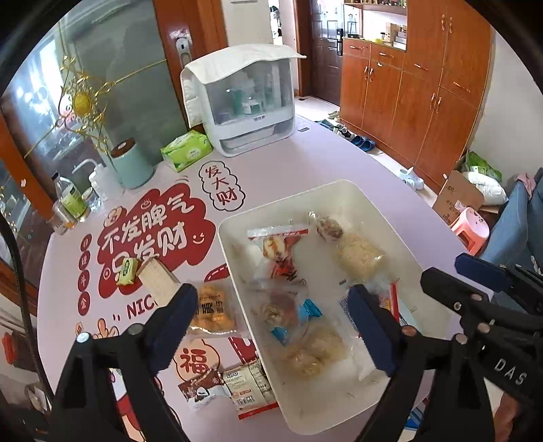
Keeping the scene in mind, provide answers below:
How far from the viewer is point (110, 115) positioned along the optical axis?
407 mm

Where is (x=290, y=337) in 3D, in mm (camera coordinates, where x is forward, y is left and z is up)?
(256, -28, -144)

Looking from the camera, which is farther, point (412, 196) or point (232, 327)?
point (412, 196)

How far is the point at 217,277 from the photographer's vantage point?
1.098 ft

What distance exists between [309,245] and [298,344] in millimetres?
165

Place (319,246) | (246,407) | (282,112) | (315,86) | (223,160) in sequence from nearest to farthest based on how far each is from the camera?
(246,407), (319,246), (282,112), (223,160), (315,86)

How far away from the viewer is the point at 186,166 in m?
0.531

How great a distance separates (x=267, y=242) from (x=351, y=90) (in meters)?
1.985

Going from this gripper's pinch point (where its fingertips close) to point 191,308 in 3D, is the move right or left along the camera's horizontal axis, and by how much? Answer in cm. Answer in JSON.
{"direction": "left", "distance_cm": 4.2}

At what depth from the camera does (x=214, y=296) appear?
0.898 feet

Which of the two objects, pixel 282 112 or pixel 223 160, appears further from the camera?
pixel 223 160

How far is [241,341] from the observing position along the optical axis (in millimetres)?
270

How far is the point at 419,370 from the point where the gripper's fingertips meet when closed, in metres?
0.101

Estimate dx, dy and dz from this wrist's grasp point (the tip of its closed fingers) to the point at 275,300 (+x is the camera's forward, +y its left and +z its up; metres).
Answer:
(0.151, -0.008, -0.064)

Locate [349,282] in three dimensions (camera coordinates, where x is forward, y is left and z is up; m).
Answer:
(0.295, -0.120, -0.078)

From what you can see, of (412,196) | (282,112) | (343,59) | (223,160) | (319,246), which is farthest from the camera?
(343,59)

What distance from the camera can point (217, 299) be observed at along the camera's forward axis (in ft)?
0.894

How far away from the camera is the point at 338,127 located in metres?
1.806

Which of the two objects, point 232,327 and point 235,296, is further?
point 235,296

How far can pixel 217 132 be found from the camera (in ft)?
1.491

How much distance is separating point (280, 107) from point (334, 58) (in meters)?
2.435

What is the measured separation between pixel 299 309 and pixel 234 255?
0.410 ft

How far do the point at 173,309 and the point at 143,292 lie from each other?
0.314m

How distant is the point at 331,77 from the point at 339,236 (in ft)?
9.168

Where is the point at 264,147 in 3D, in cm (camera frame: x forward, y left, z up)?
(55.2, 1.5, 23.1)

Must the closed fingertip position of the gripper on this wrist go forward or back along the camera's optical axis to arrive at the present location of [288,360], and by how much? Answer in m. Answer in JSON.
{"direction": "forward", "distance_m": 0.099}

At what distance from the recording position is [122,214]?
0.458 m
